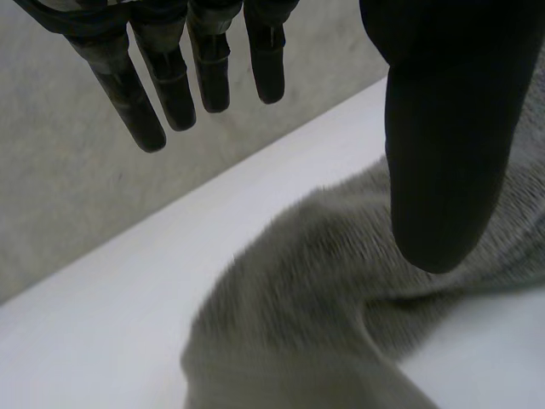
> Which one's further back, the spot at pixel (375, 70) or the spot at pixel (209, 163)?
The spot at pixel (375, 70)
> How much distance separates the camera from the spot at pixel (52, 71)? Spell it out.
Fifty-seven centimetres
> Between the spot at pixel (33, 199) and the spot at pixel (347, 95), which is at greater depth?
The spot at pixel (347, 95)
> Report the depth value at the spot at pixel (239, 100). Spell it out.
Seventy-three centimetres
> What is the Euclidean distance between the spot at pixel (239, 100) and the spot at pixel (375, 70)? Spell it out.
Thirty-nine centimetres
